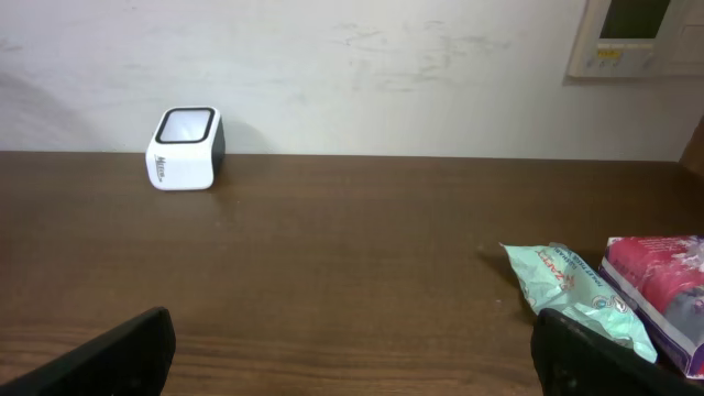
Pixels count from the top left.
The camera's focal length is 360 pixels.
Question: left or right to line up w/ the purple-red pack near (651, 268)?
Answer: right

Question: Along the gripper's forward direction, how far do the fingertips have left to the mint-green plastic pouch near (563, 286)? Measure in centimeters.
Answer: 17 centimeters

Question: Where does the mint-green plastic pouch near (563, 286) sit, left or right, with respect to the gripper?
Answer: right

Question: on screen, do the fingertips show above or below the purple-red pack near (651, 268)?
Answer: below

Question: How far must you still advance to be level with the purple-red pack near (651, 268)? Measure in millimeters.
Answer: 174 millimeters

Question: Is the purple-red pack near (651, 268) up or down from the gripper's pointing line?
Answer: down

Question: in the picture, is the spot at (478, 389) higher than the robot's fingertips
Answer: no

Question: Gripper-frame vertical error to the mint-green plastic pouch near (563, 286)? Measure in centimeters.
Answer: 12 centimeters down

